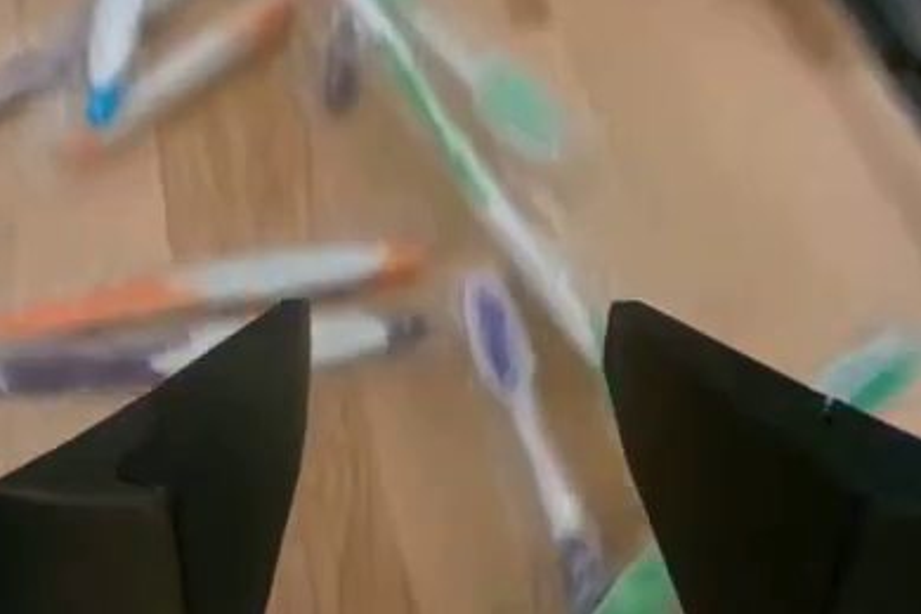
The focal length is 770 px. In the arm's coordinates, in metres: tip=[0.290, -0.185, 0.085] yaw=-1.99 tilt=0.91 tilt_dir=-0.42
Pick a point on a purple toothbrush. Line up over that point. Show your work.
Purple toothbrush: pixel (520, 407)
Going straight down, the gripper lands at: (447, 476)
Error right in the picture ≈ 0.019 m
Error up in the picture ≈ 0.016 m
Picture right, in the arm's axes = (cos(yaw), sin(yaw)) = (cos(-1.99), sin(-1.99)) = (-0.407, -0.913)
Picture up, in the arm's axes = (-sin(yaw), cos(yaw)) = (0.913, -0.407)
Move = error right × picture right + error up × picture up = 0.019 × (-0.407, -0.913) + 0.016 × (0.913, -0.407) = (0.007, -0.024) m
Target = tip + move = (0.290, -0.185) + (0.007, -0.024) = (0.297, -0.209) m
Distance to move = √(0.007² + (-0.024)²) = 0.025 m
Lined up before the move (within 0.02 m)? 0.025 ≥ 0.02, so no
